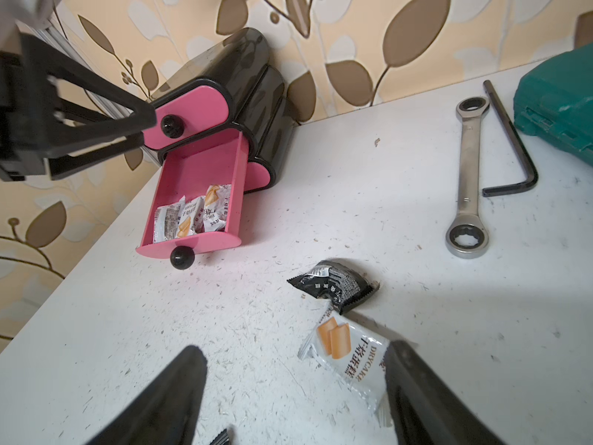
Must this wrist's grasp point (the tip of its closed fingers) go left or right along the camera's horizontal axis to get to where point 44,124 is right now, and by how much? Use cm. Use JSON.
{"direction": "left", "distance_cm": 16.5}

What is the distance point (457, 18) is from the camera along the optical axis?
1.135ft

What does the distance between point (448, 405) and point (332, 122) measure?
488mm

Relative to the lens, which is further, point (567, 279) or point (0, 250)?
point (0, 250)

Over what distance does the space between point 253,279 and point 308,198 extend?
0.138 meters

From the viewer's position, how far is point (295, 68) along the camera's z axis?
452mm

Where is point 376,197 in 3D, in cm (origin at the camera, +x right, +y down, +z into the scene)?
(10.3, -3.0, 32.4)

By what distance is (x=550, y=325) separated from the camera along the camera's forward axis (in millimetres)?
183

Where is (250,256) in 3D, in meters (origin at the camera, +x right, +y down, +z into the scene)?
(-0.066, 0.045, 0.354)

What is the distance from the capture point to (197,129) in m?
0.363

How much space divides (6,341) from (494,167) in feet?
3.040

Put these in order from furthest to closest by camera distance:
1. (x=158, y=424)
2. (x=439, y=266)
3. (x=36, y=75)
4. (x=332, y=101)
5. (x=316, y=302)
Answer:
1. (x=332, y=101)
2. (x=316, y=302)
3. (x=439, y=266)
4. (x=36, y=75)
5. (x=158, y=424)

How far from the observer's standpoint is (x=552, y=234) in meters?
0.216

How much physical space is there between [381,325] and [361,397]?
0.191 feet

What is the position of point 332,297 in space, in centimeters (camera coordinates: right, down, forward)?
(3.4, 6.6, 24.0)

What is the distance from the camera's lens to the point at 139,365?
0.317 metres

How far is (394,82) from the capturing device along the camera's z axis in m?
0.425

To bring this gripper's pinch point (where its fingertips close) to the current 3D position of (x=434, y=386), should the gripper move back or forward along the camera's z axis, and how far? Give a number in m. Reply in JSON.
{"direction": "back", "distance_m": 0.024}

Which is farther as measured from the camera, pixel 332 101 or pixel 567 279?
pixel 332 101

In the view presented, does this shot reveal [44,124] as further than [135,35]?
No

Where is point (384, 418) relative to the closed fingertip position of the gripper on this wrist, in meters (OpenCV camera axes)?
(0.066, 0.085, 0.091)

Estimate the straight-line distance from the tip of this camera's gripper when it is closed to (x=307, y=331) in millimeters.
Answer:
168

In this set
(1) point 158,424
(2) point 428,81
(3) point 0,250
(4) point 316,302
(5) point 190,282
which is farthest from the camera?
(3) point 0,250

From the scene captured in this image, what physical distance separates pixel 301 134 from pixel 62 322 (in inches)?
22.41

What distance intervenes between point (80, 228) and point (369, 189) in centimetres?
74.5

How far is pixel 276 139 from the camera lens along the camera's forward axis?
1.390 feet

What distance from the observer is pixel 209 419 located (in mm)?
241
